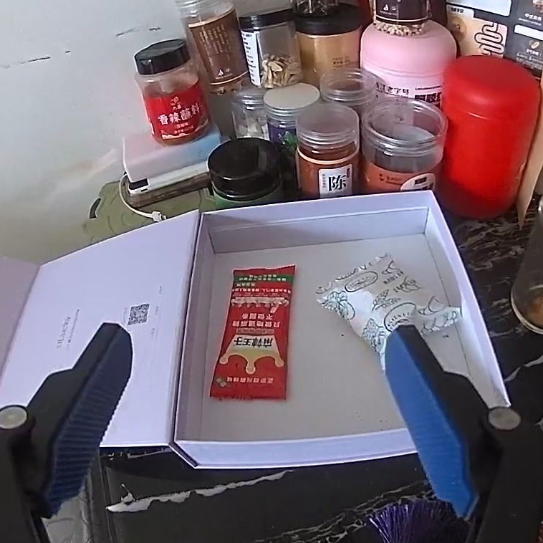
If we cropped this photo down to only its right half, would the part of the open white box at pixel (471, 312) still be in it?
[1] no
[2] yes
[2] yes
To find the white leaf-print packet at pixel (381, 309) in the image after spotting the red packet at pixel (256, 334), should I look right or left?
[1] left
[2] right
[2] right
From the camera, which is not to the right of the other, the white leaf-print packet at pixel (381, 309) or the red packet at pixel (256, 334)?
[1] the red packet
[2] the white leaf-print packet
[1] the red packet
